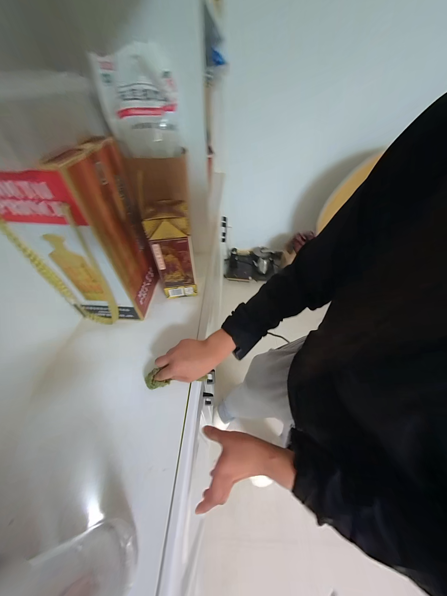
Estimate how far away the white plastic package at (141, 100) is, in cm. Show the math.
Edges: (132, 42), (160, 157)
Real size ~ 21.4 cm
Apparent size = sqrt((160 - 132)**2 + (157 - 42)**2) = 118 px
Focal length ~ 190 px
Distance from the camera = focal length * real size / apparent size = 190 * 21.4 / 118 = 34.5 cm
